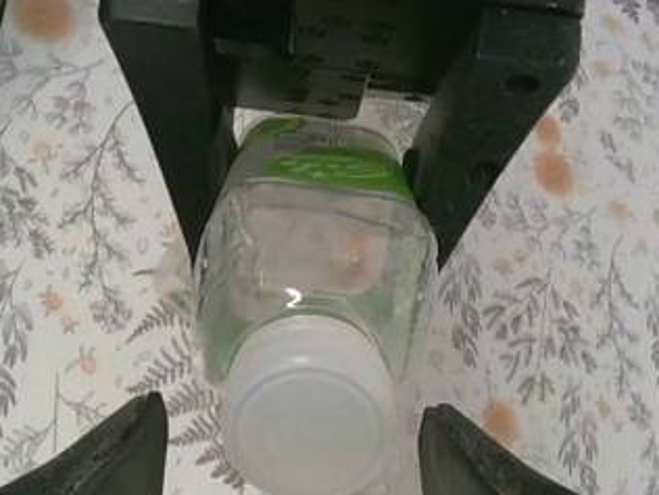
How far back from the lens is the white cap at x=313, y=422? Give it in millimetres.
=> Around 151 millimetres
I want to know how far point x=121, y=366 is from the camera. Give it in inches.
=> Around 18.6 inches
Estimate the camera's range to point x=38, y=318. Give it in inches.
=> Around 18.2 inches
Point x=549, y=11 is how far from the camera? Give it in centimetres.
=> Around 17.5 centimetres
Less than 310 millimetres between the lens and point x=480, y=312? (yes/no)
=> No
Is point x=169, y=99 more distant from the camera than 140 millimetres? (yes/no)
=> Yes
